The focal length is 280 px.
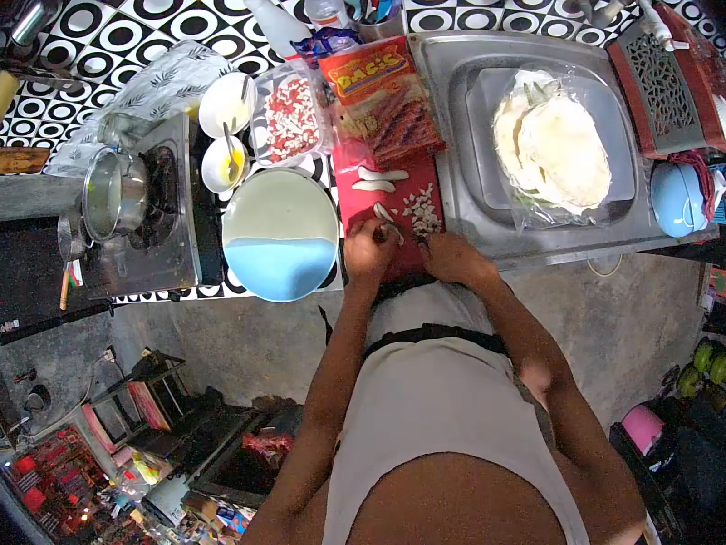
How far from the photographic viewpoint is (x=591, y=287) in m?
1.107

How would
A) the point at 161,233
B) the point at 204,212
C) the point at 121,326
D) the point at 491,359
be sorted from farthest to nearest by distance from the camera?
1. the point at 121,326
2. the point at 204,212
3. the point at 161,233
4. the point at 491,359

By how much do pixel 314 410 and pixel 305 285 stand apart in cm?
24.9

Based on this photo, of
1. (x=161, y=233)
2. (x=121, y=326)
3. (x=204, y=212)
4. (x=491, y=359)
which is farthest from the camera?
(x=121, y=326)

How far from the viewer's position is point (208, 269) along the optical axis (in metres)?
0.584

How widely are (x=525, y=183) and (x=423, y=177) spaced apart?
181 mm

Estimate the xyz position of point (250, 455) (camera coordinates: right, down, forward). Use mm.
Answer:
(-562, 928, 1102)

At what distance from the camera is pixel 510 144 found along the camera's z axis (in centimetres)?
37.9

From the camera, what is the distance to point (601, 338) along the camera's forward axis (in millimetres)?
1135

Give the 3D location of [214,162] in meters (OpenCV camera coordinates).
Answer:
(-0.314, -0.231, 0.499)

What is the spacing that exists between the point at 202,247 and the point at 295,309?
94.4 centimetres

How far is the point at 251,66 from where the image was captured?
45.6 centimetres

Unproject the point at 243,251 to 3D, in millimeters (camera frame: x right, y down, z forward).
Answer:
(-253, -44, 555)

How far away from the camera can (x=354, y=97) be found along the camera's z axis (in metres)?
0.400

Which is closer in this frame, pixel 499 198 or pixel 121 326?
pixel 499 198

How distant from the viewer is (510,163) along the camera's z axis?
38.2 cm

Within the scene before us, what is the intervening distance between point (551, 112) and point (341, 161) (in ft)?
1.297

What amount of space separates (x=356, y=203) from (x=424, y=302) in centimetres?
21.8

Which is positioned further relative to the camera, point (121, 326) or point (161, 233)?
point (121, 326)

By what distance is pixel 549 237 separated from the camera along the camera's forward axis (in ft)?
1.440

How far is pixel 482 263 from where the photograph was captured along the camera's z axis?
1.176 feet

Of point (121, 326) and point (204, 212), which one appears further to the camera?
point (121, 326)

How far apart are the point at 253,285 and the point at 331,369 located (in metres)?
0.277
